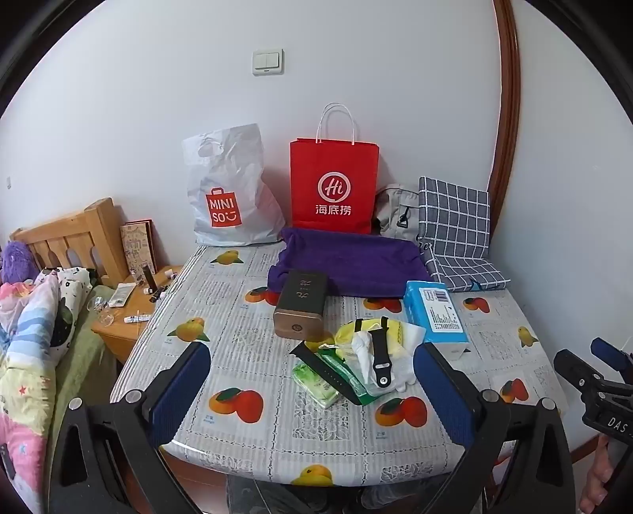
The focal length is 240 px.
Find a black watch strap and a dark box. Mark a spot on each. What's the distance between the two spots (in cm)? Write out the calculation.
Black watch strap: at (379, 356), depth ≈ 33.5 cm
Dark box: at (303, 305), depth ≈ 39.7 cm
Gap across the image ≈ 13.4 cm
Depth gap = 39.7 - 33.5 = 6.2 cm
Distance = sqrt(gap across the image^2 + depth gap^2) = sqrt(13.4^2 + 6.2^2) = 14.8 cm
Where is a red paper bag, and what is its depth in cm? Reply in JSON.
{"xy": [333, 186], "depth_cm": 60.4}
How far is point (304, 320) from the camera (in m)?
0.385
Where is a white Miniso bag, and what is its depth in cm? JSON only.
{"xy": [229, 194], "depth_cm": 52.6}
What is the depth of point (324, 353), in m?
0.368
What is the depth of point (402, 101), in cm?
55.5
